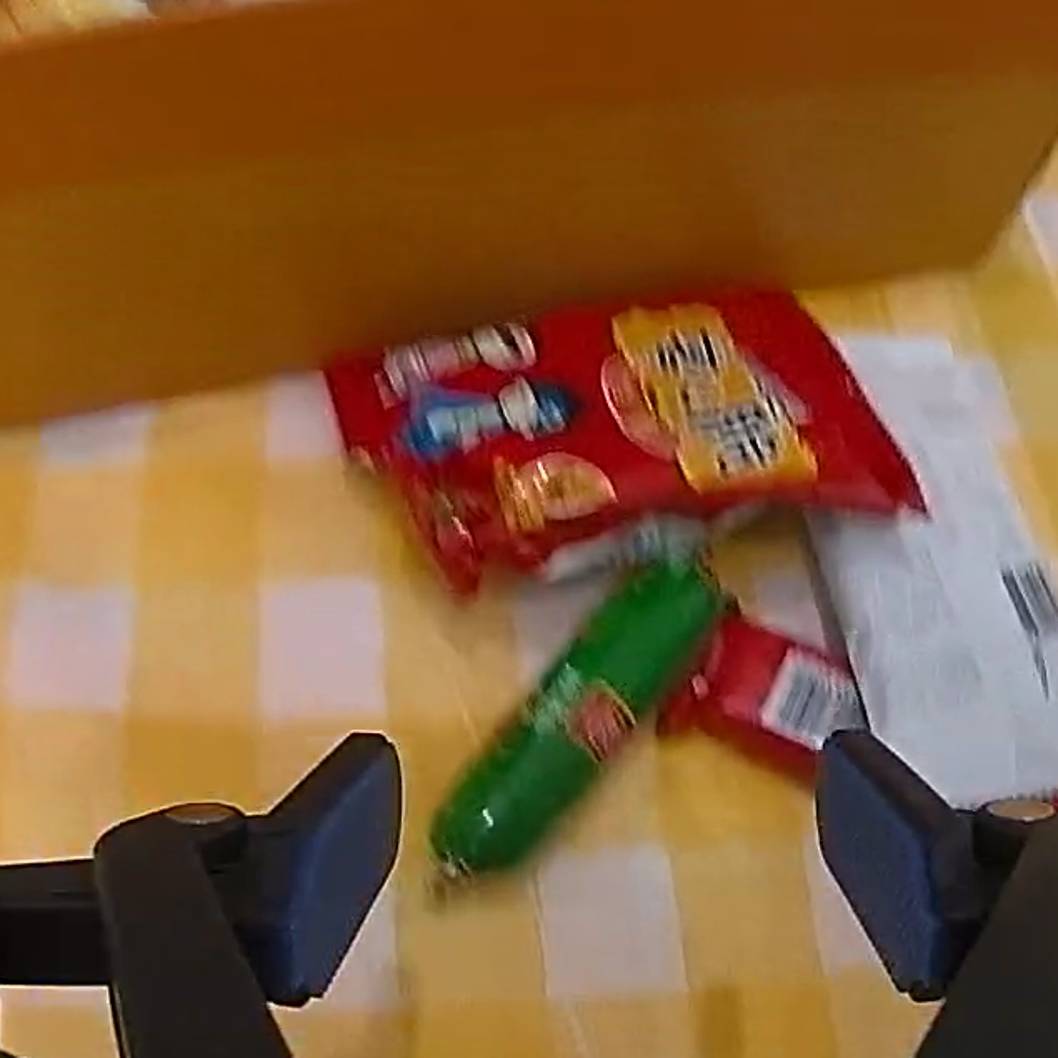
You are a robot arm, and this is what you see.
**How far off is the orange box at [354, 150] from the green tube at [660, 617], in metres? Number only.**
0.114

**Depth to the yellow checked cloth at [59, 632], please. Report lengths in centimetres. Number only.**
25.5

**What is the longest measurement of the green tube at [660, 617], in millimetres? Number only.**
83

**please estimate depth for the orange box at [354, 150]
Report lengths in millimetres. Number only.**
241

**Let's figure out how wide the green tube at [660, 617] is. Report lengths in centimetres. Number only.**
2.0

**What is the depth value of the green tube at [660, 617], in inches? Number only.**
10.1

